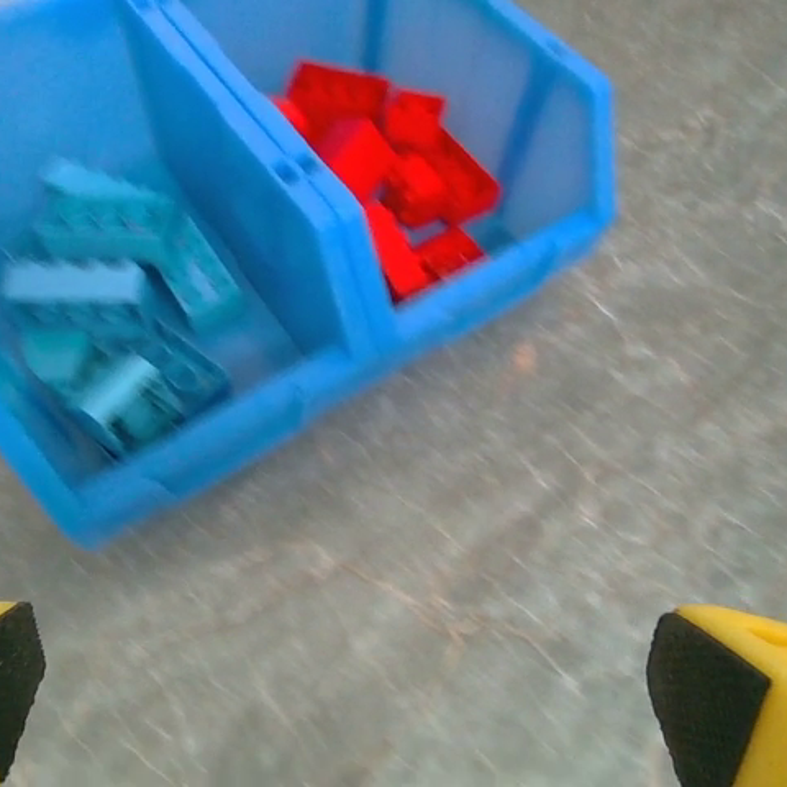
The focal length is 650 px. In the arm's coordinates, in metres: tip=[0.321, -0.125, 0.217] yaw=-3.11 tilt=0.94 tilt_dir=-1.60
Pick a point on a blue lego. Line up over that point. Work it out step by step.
Blue lego: pixel (95, 295)
Going straight down, the gripper lands at: (316, 700)
Error right in the image: about -0.105 m
Error up in the image: about 0.167 m
Image right, in the arm's axes = (cos(yaw), sin(yaw)) = (cos(-3.11), sin(-3.11)) = (-1.000, -0.032)
Image up, in the arm's axes = (-sin(yaw), cos(yaw)) = (0.032, -1.000)
Move = error right * image right + error up * image up = -0.105 * (-1.000, -0.032) + 0.167 * (0.032, -1.000) = (0.110, -0.164) m
New position = tip + move = (0.321, -0.125) + (0.110, -0.164) = (0.431, -0.289) m
Length of the move = sqrt(0.110^2 + (-0.164)^2) = 0.197 m
Lined up already (within 0.02 m)? 0.197 >= 0.02, so no
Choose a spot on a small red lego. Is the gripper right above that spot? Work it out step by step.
Small red lego: pixel (413, 113)
Going straight down, the gripper lands at: (316, 700)
Error right in the image: about 0.053 m
Error up in the image: about 0.306 m
Image right, in the arm's axes = (cos(yaw), sin(yaw)) = (cos(-3.11), sin(-3.11)) = (-1.000, -0.032)
Image up, in the arm's axes = (-sin(yaw), cos(yaw)) = (0.032, -1.000)
Move = error right * image right + error up * image up = 0.053 * (-1.000, -0.032) + 0.306 * (0.032, -1.000) = (-0.043, -0.308) m
New position = tip + move = (0.321, -0.125) + (-0.043, -0.308) = (0.278, -0.433) m
Length of the move = sqrt((-0.043)^2 + (-0.308)^2) = 0.311 m
Lined up (within 0.02 m)? 0.311 >= 0.02, so no
